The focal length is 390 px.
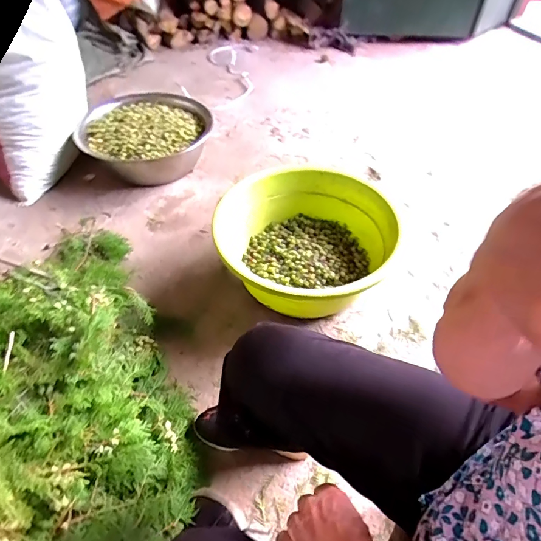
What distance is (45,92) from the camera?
115.7cm

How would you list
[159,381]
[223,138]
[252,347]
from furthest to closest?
1. [223,138]
2. [159,381]
3. [252,347]

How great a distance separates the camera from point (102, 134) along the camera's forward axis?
126.6cm

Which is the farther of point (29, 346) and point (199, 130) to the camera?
point (199, 130)

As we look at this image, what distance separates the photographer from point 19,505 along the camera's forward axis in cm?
50.4

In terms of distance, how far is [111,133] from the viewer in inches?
49.73

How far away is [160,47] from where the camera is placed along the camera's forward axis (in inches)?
79.36

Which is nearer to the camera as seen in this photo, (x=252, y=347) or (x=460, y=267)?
(x=252, y=347)

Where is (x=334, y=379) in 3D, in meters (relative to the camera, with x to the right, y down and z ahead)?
(0.064, 0.108, 0.386)

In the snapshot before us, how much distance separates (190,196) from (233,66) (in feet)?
3.34

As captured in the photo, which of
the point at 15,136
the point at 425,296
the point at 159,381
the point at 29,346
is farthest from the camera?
the point at 15,136

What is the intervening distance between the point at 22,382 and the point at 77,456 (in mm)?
174

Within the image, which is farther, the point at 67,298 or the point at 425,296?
the point at 425,296

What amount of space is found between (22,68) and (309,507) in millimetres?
1301

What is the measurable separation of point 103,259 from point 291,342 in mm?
832

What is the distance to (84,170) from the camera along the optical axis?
127.7cm

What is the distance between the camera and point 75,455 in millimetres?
608

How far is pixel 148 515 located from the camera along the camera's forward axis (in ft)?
1.97

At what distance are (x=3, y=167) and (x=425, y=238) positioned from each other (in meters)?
1.32

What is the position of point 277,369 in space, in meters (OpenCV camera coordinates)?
(0.007, 0.100, 0.394)

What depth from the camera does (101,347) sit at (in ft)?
2.54

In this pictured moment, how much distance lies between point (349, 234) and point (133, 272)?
60.7 centimetres

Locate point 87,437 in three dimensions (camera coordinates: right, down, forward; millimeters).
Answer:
(-294, 267, 623)
